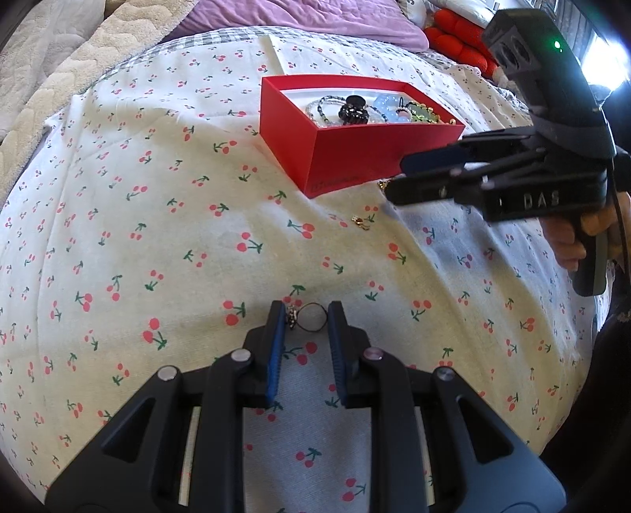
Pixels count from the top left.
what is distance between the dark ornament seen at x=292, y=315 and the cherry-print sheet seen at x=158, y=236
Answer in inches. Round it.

Roughly 4 inches

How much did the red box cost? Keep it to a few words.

Can't tell from a photo.

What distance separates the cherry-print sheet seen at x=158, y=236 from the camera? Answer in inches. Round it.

Roughly 5 inches

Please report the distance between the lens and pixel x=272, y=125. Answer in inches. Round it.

Roughly 7 inches

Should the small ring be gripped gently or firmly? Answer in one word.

Gently

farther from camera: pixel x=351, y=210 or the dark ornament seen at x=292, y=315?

Pixel x=351, y=210

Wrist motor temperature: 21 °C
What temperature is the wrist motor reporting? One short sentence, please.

The wrist motor is reporting 21 °C.

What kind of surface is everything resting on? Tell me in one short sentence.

The things are on a bed covered with a cherry-print sheet.

